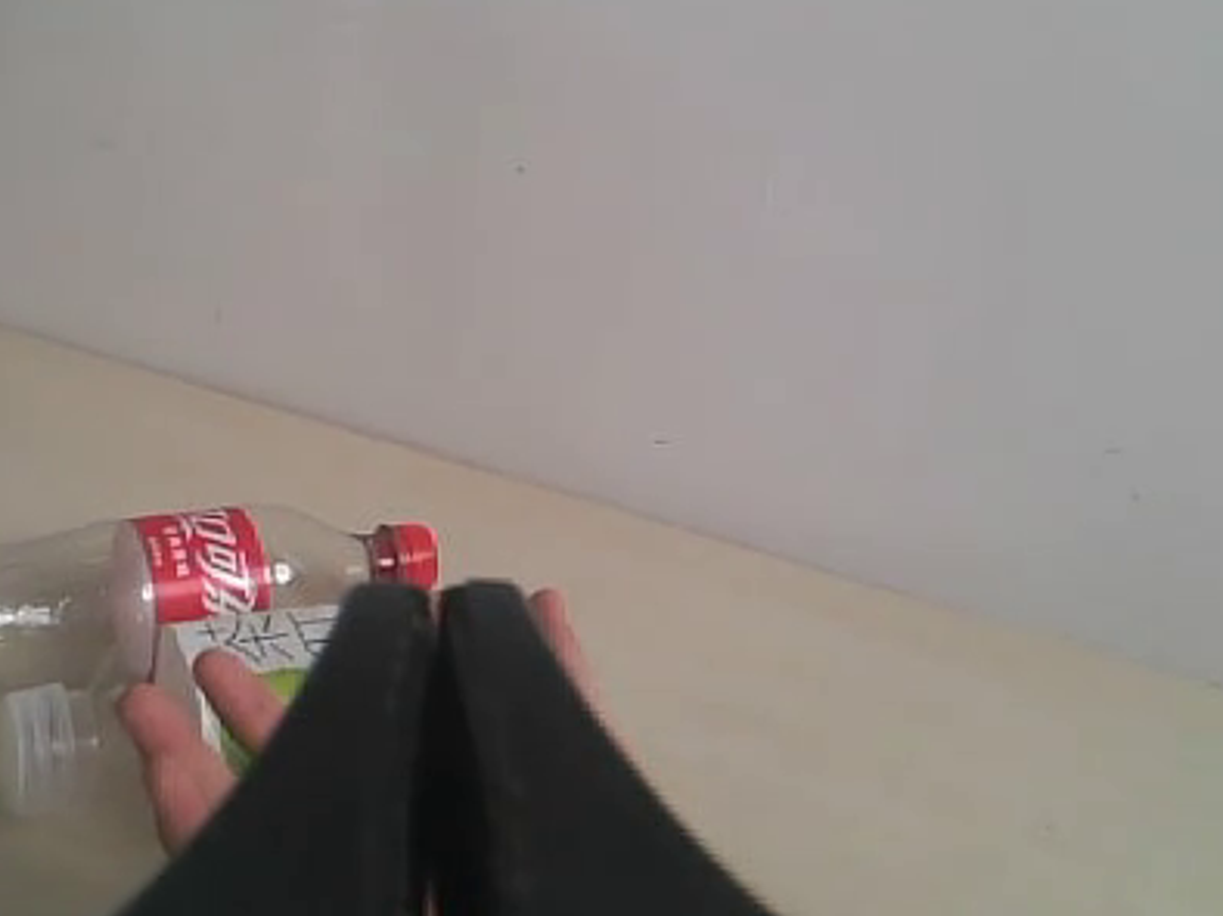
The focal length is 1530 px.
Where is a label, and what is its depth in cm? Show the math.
Location: (206, 554)
Edge pixels: (151, 571), (265, 554)
Size in pixels = √((265 - 151)² + (571 - 554)²) = 115 px
Physical size ≈ 4.5 cm
Distance = focal length × physical size / size in pixels = 1530 × 4.5 / 115 = 59.9 cm
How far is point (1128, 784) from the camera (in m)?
0.621
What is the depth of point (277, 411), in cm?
81.4
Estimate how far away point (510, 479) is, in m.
0.780
